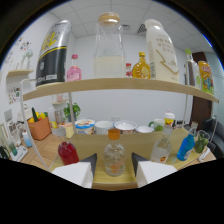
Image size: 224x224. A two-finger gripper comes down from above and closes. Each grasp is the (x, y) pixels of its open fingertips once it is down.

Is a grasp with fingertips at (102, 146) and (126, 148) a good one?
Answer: Yes

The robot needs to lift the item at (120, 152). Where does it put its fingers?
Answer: [[99, 149], [129, 149]]

